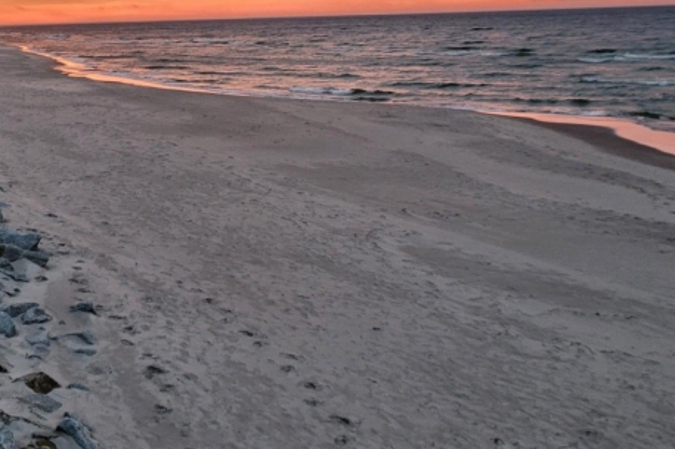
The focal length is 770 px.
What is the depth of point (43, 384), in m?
5.36
